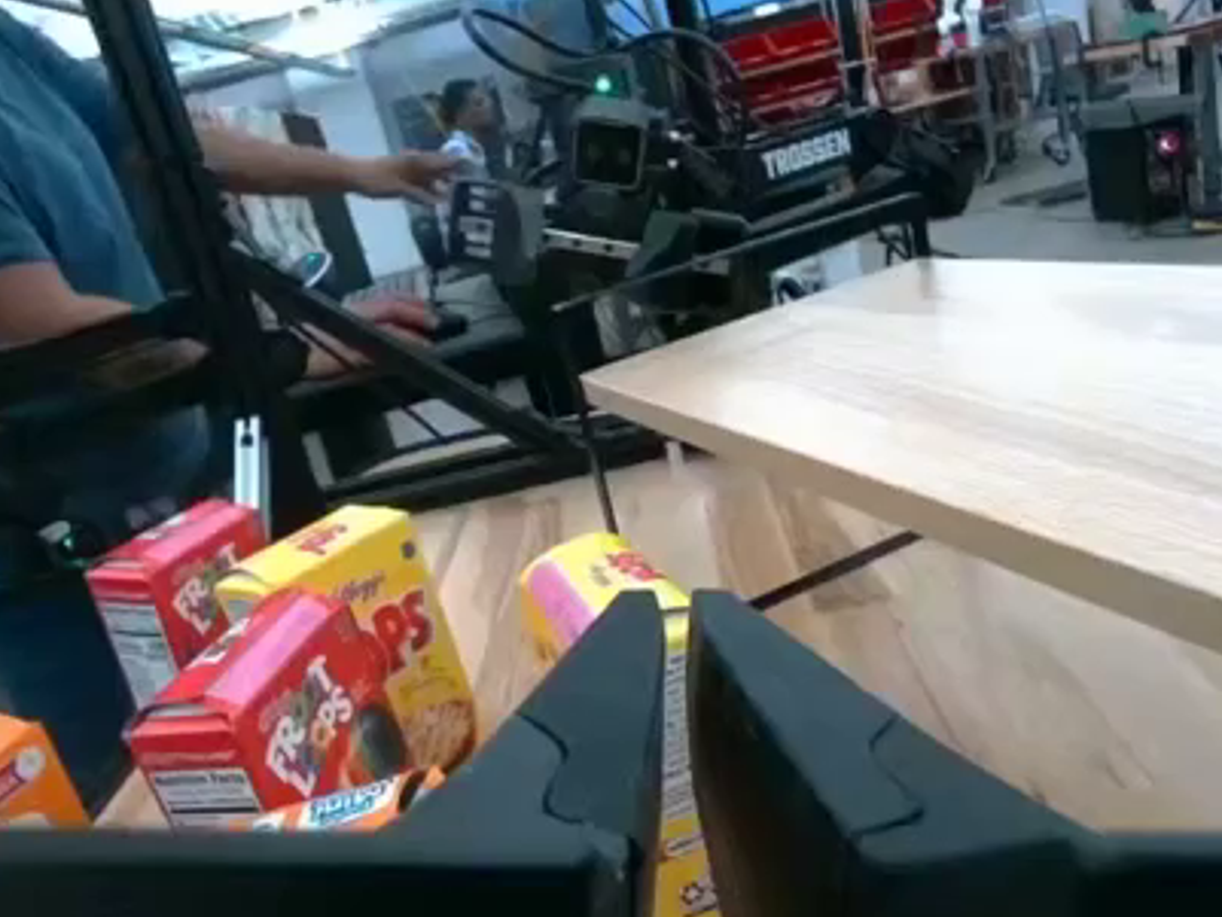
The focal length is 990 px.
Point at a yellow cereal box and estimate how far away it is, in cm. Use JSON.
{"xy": [348, 555], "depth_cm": 39.9}
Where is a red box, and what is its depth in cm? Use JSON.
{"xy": [269, 732], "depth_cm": 30.2}
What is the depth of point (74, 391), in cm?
75.3
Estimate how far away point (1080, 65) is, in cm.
360.5
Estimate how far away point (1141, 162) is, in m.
3.62
